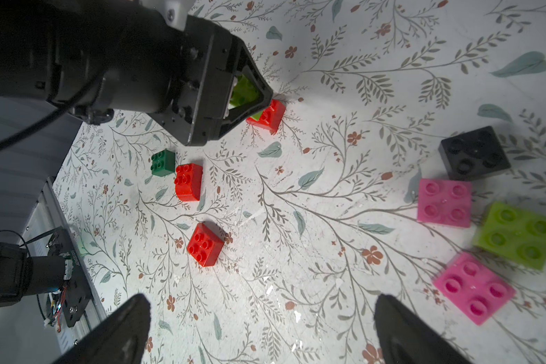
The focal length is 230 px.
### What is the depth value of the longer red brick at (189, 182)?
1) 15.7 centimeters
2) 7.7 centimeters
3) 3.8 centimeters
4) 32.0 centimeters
4

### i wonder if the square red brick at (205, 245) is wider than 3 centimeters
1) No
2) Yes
2

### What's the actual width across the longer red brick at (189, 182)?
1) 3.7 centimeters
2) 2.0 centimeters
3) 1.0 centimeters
1

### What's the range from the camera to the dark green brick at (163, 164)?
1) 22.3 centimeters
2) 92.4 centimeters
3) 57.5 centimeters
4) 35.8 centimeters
4

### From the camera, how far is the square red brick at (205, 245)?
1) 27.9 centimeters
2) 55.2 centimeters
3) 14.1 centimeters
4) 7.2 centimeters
1

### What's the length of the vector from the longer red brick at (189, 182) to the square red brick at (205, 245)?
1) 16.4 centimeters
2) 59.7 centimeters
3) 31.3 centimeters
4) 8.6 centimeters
4

